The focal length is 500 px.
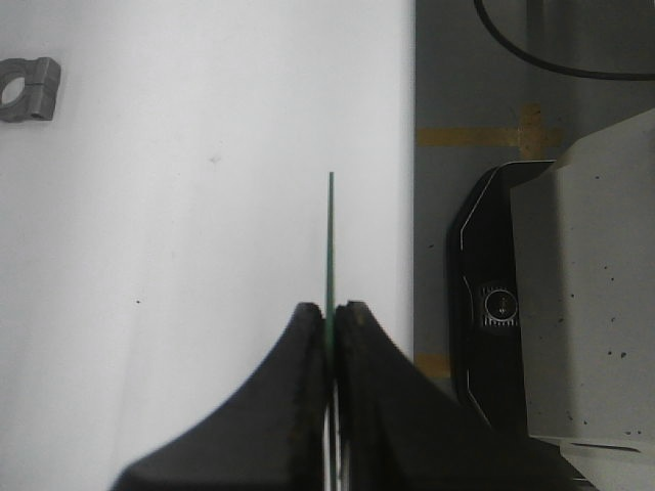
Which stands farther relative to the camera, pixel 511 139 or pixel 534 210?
pixel 511 139

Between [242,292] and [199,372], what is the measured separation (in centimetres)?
4.6

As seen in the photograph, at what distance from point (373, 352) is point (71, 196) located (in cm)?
25.9

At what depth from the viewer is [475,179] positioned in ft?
3.331

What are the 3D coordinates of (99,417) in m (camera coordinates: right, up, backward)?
(-0.118, -0.101, -0.262)

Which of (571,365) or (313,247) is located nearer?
(313,247)

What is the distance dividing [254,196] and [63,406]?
148mm

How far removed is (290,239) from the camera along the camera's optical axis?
271mm

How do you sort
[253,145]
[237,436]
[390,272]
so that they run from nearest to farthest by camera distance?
[237,436], [390,272], [253,145]

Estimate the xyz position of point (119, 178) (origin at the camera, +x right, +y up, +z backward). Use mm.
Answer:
(-122, 26, -295)

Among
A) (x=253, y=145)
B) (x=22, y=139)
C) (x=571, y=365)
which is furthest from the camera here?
(x=571, y=365)

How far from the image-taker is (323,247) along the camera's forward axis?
0.268 meters

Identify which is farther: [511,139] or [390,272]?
[511,139]

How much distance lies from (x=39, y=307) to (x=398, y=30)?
257mm

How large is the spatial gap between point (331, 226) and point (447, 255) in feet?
2.353

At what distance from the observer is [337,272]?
0.863 feet

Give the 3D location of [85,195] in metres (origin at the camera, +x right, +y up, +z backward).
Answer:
(-0.142, 0.016, -0.295)

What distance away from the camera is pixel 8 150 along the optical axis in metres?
0.309

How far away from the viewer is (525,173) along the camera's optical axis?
87.7 centimetres

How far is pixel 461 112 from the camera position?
106.0 cm

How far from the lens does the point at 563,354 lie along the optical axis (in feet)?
2.088

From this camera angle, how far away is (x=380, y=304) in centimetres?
25.6

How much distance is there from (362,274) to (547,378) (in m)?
0.532
